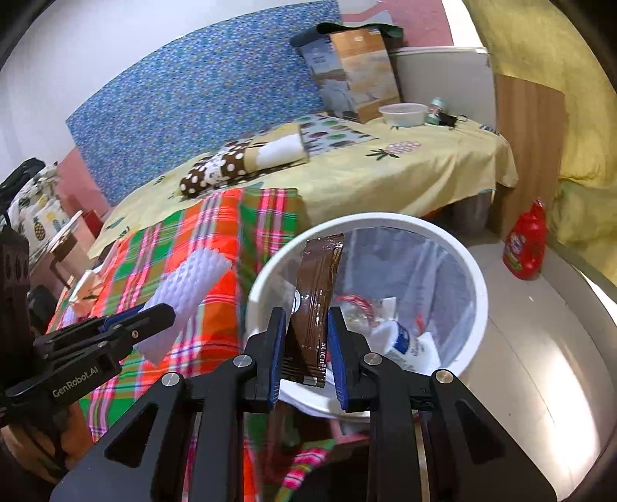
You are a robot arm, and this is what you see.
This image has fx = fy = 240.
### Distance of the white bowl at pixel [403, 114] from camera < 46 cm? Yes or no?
No.

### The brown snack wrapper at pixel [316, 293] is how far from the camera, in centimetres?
12.2 cm.

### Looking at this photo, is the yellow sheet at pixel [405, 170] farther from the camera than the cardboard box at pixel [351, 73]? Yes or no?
No.

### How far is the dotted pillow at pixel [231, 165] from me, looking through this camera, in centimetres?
73.3 cm.

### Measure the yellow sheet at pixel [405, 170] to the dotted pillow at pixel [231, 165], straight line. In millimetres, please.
546 mm.

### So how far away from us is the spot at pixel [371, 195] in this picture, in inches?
23.0 in.

